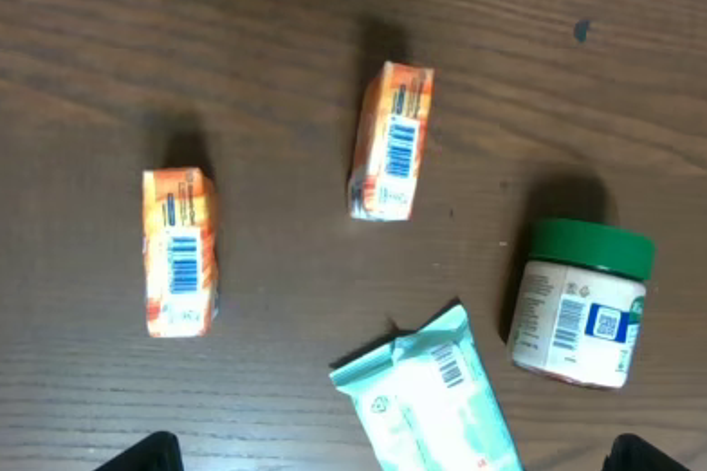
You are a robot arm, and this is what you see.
Input: Which side of the gripper jaws is the green-lidded jar on in the image, right or left?
[a] left [b] right
Output: b
Input: Assess: does a 90 millimetres forward motion of the gripper leave the fingertips short of the green-lidded jar?
[a] Yes [b] No
Output: a
